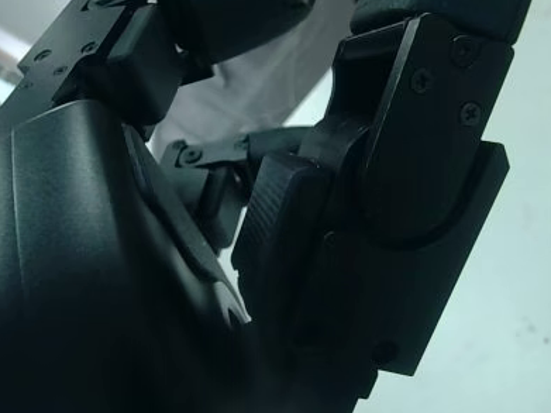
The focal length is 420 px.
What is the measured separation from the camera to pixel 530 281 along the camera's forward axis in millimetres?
246

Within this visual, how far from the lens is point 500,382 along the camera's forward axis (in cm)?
23.3

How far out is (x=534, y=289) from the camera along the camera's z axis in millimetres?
242

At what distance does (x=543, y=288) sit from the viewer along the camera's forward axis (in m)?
0.24

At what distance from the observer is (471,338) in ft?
0.84

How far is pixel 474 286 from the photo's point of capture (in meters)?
0.27

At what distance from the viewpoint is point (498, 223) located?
278mm
